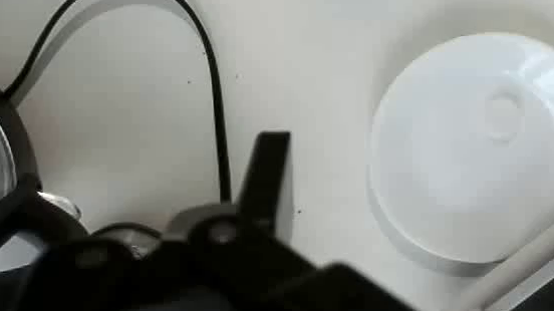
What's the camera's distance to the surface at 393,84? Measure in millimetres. 515
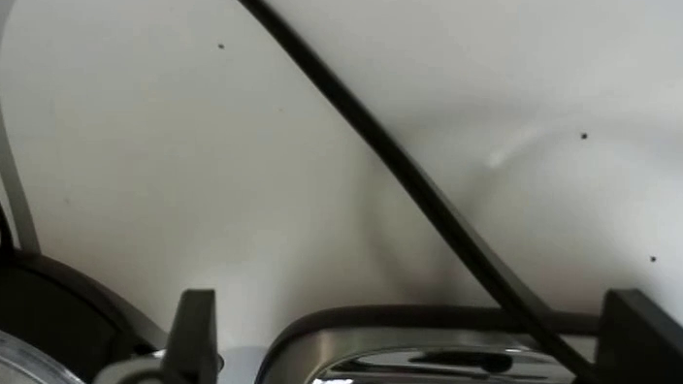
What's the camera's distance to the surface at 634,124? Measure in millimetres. 250
